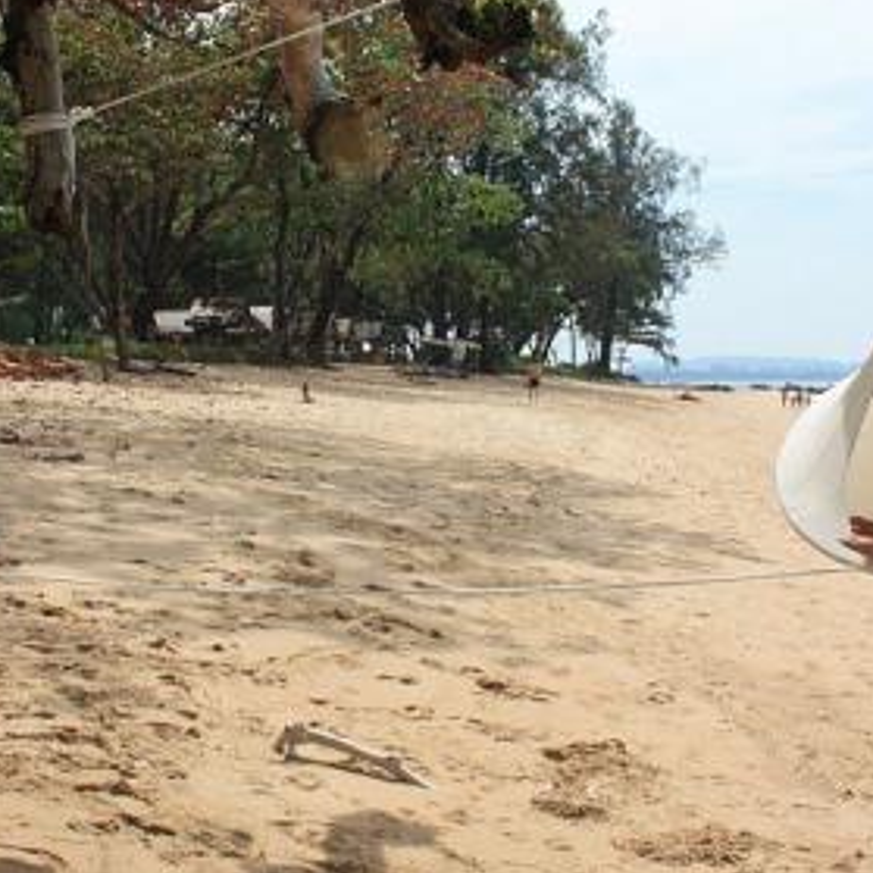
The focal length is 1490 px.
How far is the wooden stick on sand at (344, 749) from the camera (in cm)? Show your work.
Edges: (274, 749), (430, 782)
Physical size: about 40.5 cm
Apparent size = sqrt((430 - 274)^2 + (782 - 749)^2) = 159 px
Depth = focal length * physical size / apparent size = 1490 * 40.5 / 159 = 379.5 cm
